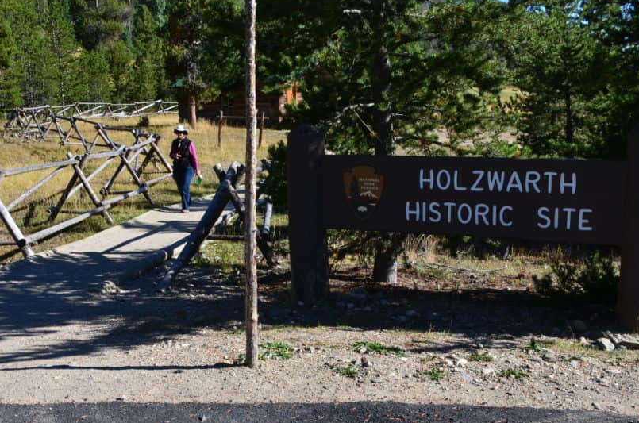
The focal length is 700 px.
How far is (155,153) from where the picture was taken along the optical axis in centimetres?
2150

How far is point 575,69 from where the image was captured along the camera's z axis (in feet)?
44.2

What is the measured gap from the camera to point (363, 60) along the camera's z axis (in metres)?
8.90

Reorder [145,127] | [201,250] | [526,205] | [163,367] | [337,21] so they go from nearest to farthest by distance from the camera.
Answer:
[163,367], [526,205], [337,21], [201,250], [145,127]

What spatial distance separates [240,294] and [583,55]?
9244 millimetres

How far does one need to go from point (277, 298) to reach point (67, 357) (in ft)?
9.46

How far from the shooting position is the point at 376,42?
8.32 m

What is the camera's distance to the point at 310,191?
8.17 metres

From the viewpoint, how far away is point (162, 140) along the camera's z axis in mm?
29922

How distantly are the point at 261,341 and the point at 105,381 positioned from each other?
1.63 meters

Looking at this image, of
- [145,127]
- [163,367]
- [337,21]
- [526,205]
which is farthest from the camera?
[145,127]

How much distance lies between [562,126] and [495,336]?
411 inches

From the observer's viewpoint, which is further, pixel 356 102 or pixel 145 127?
pixel 145 127

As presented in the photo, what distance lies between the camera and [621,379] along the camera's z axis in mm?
5801

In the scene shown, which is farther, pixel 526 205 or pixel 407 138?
pixel 407 138

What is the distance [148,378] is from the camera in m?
5.96

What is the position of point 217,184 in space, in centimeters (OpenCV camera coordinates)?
(-306, -81, 2094)

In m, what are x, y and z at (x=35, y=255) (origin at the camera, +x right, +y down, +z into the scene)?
(-4.62, 0.71, 11.29)

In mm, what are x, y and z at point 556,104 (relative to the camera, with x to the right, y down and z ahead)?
(5553, -2506, 16338)

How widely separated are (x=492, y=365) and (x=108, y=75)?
6458cm

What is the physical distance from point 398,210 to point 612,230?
2.26 m

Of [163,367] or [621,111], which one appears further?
[621,111]

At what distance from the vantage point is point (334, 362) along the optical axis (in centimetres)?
630
